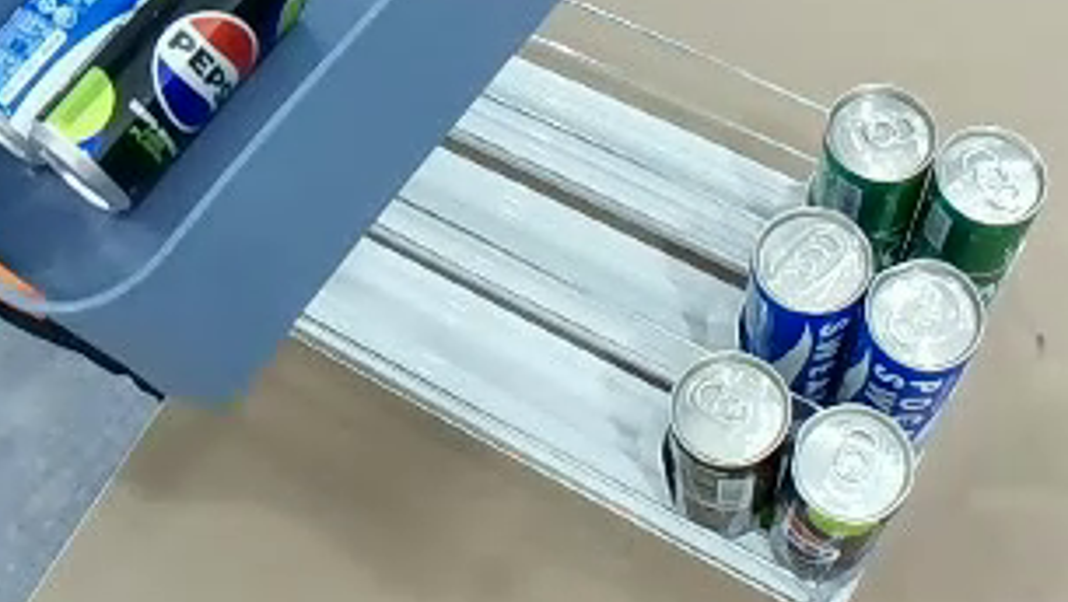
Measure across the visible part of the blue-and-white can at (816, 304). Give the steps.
Physical size ≈ 5.0 cm
Endpoints: (749, 286), (861, 317)
Apparent size = √((861 − 749)² + (317 − 286)²) = 116 px
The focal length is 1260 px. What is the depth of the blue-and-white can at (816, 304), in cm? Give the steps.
Depth = focal length × physical size / apparent size = 1260 × 5.0 / 116 = 54.3 cm
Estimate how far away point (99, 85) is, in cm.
48.7
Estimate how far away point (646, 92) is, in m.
0.734
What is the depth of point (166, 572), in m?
0.646
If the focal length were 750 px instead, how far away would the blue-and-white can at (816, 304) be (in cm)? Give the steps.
Depth = focal length × physical size / apparent size = 750 × 5.0 / 116 = 32.3 cm
